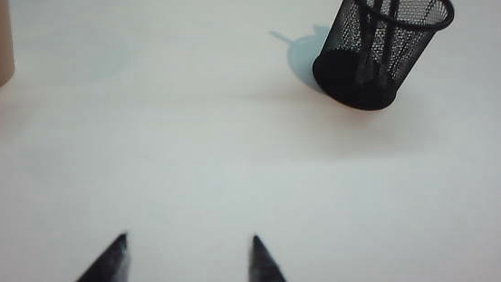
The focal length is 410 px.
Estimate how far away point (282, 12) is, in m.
0.469
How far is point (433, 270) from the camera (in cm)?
27.8
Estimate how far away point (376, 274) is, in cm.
27.0
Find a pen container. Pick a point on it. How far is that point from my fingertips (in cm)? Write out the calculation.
Where the fingertips would meet: pixel (188, 252), depth ≈ 9.5 cm
Pen container: pixel (375, 43), depth ≈ 33.2 cm
Ahead = object depth − fingertip depth = 33.2 − 9.5 = 23.7 cm
Right of the fingertips ≈ 12.7 cm
Down from the fingertips ≈ -7.3 cm
Distance = √(ahead² + right² + down²) = √(23.7² + 12.7² + (-7.3)²) = 27.9 cm
